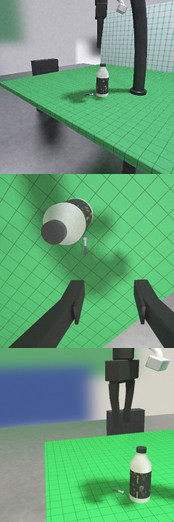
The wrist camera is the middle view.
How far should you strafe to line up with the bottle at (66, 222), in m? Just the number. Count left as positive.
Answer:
+0.058
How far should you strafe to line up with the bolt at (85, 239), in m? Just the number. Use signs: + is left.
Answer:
+0.051
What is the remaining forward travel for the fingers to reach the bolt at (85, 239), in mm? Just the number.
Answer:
241
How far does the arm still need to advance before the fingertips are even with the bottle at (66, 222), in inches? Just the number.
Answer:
4.2
